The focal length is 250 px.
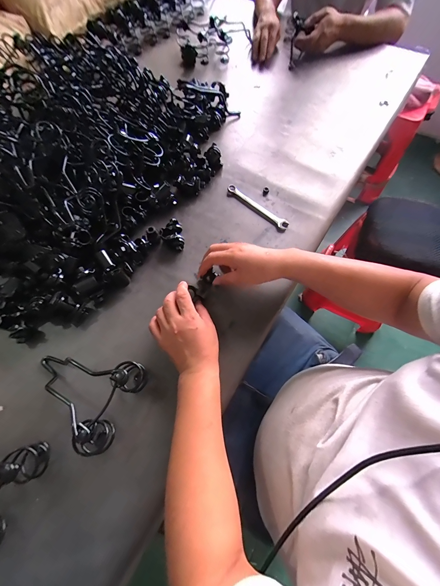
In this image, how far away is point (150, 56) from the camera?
2.568 feet

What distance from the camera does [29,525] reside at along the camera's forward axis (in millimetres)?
333

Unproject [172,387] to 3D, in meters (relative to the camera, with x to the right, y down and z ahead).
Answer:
(-0.079, 0.159, 0.413)

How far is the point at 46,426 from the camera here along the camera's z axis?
381mm

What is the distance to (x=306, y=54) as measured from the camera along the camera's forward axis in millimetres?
725

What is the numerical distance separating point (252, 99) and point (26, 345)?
80.8cm

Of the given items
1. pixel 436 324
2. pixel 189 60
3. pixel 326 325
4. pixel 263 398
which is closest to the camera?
pixel 436 324

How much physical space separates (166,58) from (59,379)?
3.064 ft

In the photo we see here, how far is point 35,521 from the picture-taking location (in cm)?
33.5

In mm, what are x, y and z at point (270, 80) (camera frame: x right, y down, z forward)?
(145, -612, 711)

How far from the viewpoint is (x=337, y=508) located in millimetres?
235

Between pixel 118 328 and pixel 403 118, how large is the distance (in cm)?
148.3

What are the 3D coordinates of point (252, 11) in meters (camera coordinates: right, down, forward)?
(0.113, -0.965, 0.845)

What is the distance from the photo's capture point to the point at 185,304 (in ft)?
1.279

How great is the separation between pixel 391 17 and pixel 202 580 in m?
1.342

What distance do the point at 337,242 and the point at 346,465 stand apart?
101.0cm

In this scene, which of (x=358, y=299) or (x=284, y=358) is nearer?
(x=358, y=299)

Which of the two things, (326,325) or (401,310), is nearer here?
(401,310)

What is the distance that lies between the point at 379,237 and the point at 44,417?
98.7cm

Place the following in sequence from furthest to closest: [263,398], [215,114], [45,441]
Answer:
[215,114] > [263,398] > [45,441]

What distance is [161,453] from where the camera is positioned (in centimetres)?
37.8

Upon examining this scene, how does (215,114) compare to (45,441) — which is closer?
(45,441)

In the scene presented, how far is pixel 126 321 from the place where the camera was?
449 millimetres
